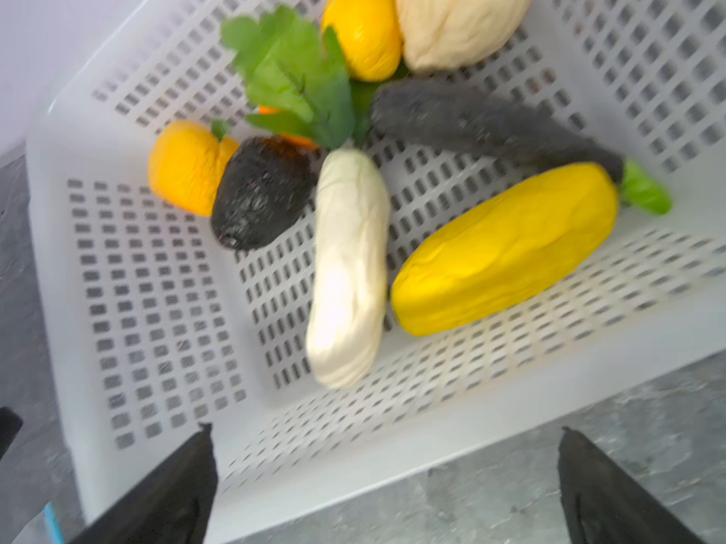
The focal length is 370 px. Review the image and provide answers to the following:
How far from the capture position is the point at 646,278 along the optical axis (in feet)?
0.437

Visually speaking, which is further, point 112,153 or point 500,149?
point 112,153

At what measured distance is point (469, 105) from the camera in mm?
193

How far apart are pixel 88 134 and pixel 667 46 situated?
1.146 feet

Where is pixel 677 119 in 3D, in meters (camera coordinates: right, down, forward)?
(0.140, -0.064, 0.150)

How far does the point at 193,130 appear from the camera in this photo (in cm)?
25.9

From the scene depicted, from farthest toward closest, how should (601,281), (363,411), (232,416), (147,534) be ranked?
(232,416)
(363,411)
(601,281)
(147,534)

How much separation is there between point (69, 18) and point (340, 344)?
1.259 feet

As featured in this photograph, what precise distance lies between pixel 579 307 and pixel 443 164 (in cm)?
12.7

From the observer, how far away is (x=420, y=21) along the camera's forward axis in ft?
0.636

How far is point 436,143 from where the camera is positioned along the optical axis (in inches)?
8.20

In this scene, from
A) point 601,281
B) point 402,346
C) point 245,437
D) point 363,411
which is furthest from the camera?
point 245,437

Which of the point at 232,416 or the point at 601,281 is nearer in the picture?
the point at 601,281

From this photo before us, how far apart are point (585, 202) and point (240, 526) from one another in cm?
20.1

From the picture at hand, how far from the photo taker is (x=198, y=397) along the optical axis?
0.903 feet

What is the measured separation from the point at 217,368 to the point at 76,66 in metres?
0.214

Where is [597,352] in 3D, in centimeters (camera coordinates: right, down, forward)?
(7.3, 2.3, 11.2)

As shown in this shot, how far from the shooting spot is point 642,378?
104mm

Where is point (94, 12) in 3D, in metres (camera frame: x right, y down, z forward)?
(-0.243, -0.222, 0.333)

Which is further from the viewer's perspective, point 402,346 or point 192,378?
point 192,378

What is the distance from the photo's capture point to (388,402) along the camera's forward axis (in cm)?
17.6

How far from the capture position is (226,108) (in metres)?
0.285

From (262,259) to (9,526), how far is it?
39.7 cm
